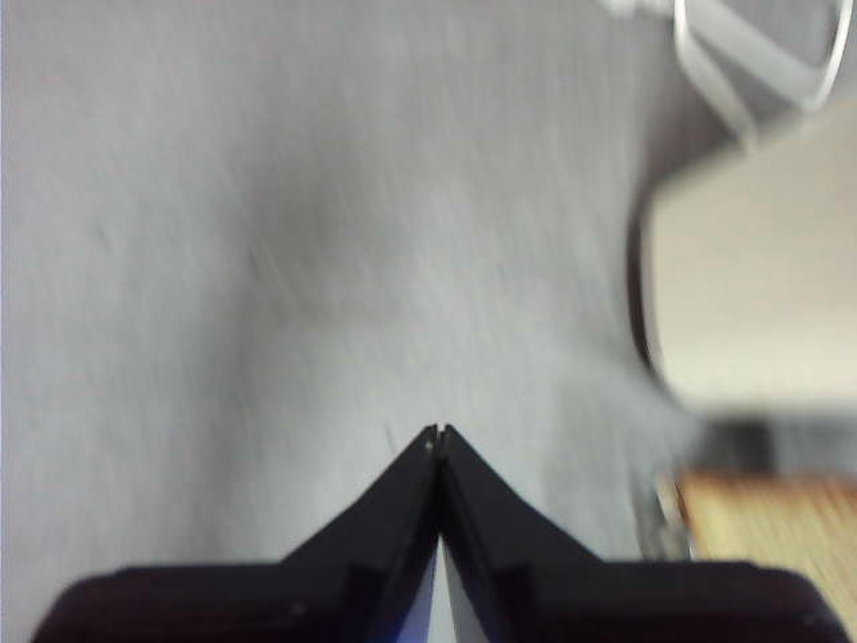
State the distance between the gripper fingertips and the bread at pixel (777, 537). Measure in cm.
It's 29 centimetres.
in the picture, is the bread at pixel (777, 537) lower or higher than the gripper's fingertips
The bread at pixel (777, 537) is lower in the picture.
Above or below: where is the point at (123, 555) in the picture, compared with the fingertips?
The point at (123, 555) appears below the fingertips in the picture.
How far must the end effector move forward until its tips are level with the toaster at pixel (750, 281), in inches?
7 inches more.
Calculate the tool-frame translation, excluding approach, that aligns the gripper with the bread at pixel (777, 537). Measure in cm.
The gripper should go 18 centimetres to the right and 15 centimetres down.
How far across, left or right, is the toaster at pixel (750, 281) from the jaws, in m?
Should be 0.15 metres to the right.
